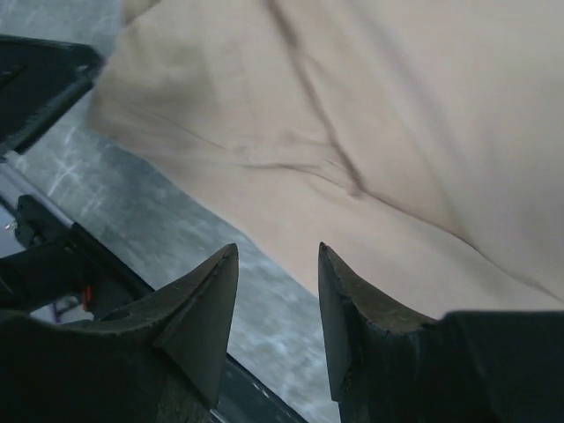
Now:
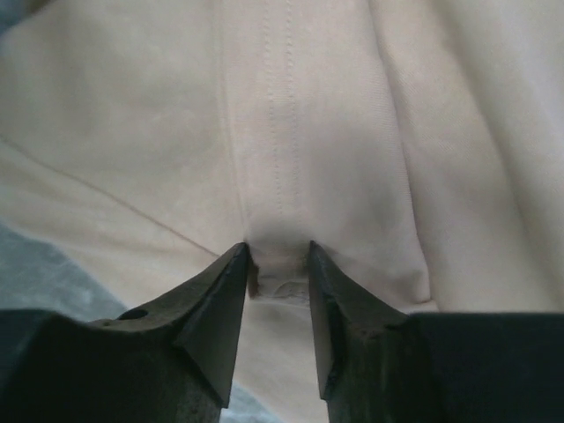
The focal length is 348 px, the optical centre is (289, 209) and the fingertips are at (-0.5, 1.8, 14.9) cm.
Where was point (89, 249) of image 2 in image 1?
[161, 155]
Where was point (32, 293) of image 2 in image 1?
[136, 196]
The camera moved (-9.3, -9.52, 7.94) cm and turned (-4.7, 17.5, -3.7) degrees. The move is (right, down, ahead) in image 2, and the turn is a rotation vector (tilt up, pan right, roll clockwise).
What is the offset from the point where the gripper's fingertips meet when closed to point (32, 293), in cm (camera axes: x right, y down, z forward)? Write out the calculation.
Match in image 1: (136, 196)
Lens distortion: small
With the camera's turn undone = (136, 196) rotated by (4.7, -17.5, 3.7) degrees = (-16, 145)
Disparity in y = 145 - 293 = -148 px
Pixels from centre = 145 - 209 = -64 px
Depth = (focal length · move down - pixels from centre · move ahead) / disparity = (348 · (-9.52) - (-64) · 7.94) / (-148) = (-3312.96 - (-508.16)) / (-148) = -2804.8 / (-148) = 19.0 cm
Right of the camera ≈ -14.3 cm
Down from the camera ≈ 4.6 cm
From the fingertips = (right, down, depth) - fingertips = (-14.3, 4.6, 19.0) - (-0.5, 1.8, 14.9) = (-13.8, 2.8, 4.1) cm
Is that point where the fingertips would close? no
